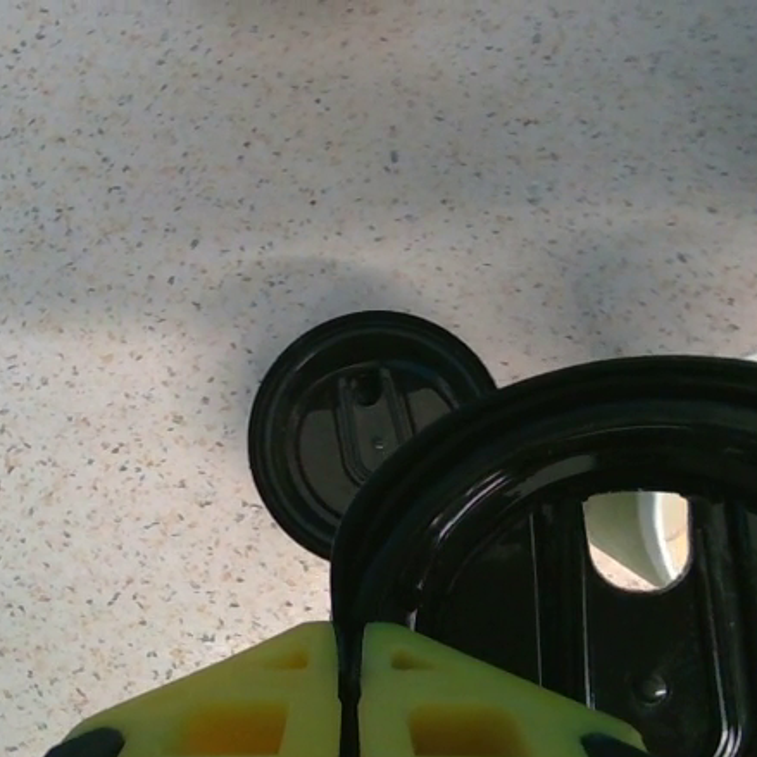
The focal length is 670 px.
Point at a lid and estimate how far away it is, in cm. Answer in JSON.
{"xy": [373, 375], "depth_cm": 24.6}
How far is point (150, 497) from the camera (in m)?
0.28
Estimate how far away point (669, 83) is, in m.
0.30
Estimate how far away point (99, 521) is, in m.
0.28
